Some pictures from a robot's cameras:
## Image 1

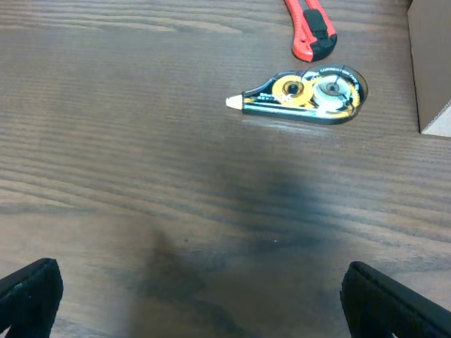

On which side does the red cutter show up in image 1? right
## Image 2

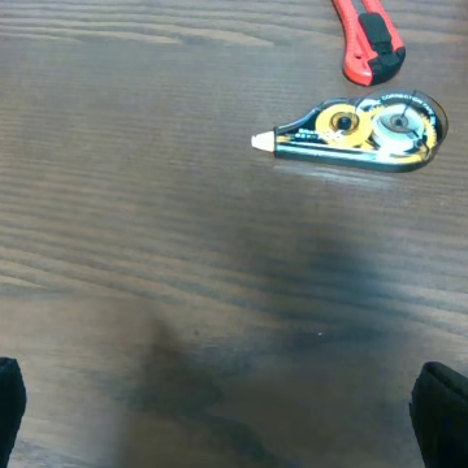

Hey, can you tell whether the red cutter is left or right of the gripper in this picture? right
